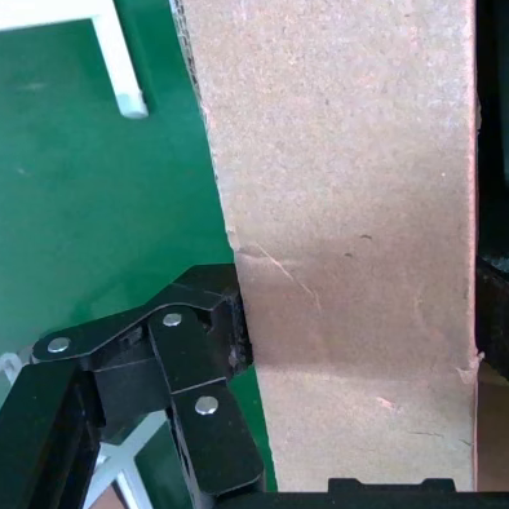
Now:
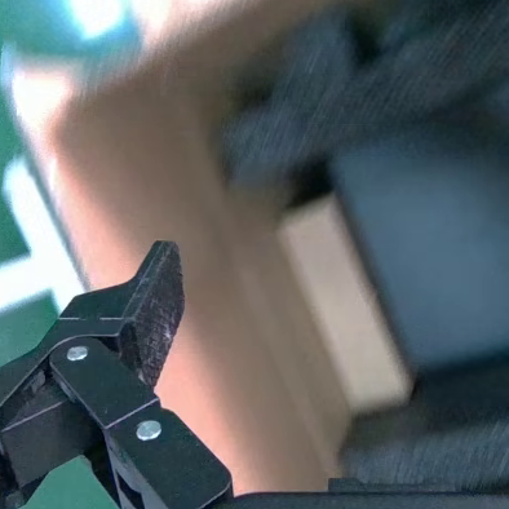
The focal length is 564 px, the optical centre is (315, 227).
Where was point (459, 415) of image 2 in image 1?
out of view
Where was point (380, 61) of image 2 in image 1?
out of view
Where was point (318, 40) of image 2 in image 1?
out of view
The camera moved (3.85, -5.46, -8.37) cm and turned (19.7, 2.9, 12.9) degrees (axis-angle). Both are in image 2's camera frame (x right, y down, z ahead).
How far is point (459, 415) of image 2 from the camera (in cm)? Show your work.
Same point in image 1: out of view, so can't triangulate
Depth by eye ≈ 42.4 cm
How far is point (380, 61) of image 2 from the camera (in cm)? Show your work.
Same point in image 1: out of view, so can't triangulate
Depth by eye ≈ 34.1 cm
